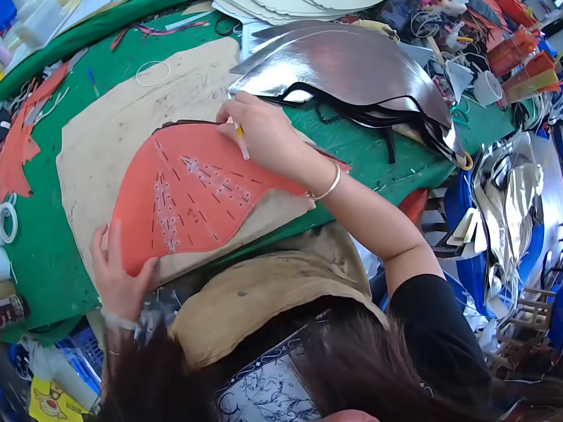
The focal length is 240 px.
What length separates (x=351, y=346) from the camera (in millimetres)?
161

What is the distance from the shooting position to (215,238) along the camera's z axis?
341 millimetres

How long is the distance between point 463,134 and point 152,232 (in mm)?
685

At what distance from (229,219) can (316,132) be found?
0.209 m

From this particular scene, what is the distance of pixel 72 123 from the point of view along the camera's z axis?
0.321 metres

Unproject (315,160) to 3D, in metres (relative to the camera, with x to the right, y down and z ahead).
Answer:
(0.037, -0.054, 0.253)

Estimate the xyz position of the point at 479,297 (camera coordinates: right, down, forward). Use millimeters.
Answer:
(547, 242, 471)

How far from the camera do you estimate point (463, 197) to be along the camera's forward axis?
486 millimetres

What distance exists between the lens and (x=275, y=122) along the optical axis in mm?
244

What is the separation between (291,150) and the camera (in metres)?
0.244

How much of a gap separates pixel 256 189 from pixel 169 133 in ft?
0.481

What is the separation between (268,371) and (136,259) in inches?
9.73

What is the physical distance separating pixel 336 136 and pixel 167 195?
0.969 feet

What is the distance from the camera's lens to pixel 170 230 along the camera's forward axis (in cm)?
32.6

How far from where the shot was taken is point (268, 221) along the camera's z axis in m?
0.354

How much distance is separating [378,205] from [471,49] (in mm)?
699

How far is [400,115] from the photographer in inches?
14.79

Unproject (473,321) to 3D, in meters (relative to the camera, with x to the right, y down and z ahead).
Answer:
(1.187, 0.691, 1.020)
